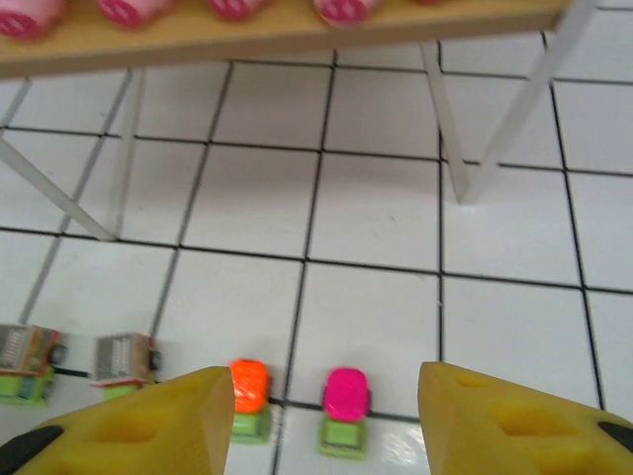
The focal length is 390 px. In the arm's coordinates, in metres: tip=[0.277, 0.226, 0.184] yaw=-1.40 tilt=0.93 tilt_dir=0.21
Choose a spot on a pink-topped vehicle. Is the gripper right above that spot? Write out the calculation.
Pink-topped vehicle: at (346, 401)
Spot straight below the gripper: (337, 415)
Gap right in the image ≈ 0.005 m
Gap up in the image ≈ 0.007 m
Image right, in the arm's axes = (cos(yaw), sin(yaw)) = (cos(-1.40), sin(-1.40)) = (0.170, -0.985)
Image up, in the arm's axes = (-sin(yaw), cos(yaw)) = (0.985, 0.170)
Move = gap right × image right + gap up × image up = 0.005 × (0.170, -0.985) + 0.007 × (0.985, 0.170) = (0.008, -0.004) m
Goal = tip + move = (0.277, 0.226) + (0.008, -0.004) = (0.285, 0.222) m
Distance to move = √(0.008² + (-0.004)²) = 0.009 m
Lined up (within 0.02 m)? 0.009 < 0.02, so yes
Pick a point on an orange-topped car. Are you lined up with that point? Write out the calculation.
Orange-topped car: at (251, 381)
Spot straight below the gripper: (337, 415)
Gap right in the image ≈ -0.050 m
Gap up in the image ≈ 0.019 m
Image right, in the arm's axes = (cos(yaw), sin(yaw)) = (cos(-1.40), sin(-1.40)) = (0.170, -0.985)
Image up, in the arm's axes = (-sin(yaw), cos(yaw)) = (0.985, 0.170)
Move = gap right × image right + gap up × image up = -0.050 × (0.170, -0.985) + 0.019 × (0.985, 0.170) = (0.010, 0.052) m
Goal = tip + move = (0.277, 0.226) + (0.010, 0.052) = (0.287, 0.278) m
Distance to move = √(0.010² + 0.052²) = 0.053 m
Lined up (within 0.02 m)? 0.053 ≥ 0.02, so no
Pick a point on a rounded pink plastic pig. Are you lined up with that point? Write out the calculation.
Rounded pink plastic pig: at (25, 19)
Spot straight below the gripper: (337, 415)
Gap right in the image ≈ -0.120 m
Gap up in the image ≈ 0.141 m
Image right, in the arm's axes = (cos(yaw), sin(yaw)) = (cos(-1.40), sin(-1.40)) = (0.170, -0.985)
Image up, in the arm's axes = (-sin(yaw), cos(yaw)) = (0.985, 0.170)
Move = gap right × image right + gap up × image up = -0.120 × (0.170, -0.985) + 0.141 × (0.985, 0.170) = (0.118, 0.142) m
Goal = tip + move = (0.277, 0.226) + (0.118, 0.142) = (0.395, 0.368) m
Distance to move = √(0.118² + 0.142²) = 0.185 m
Lined up (within 0.02 m)? 0.185 ≥ 0.02, so no
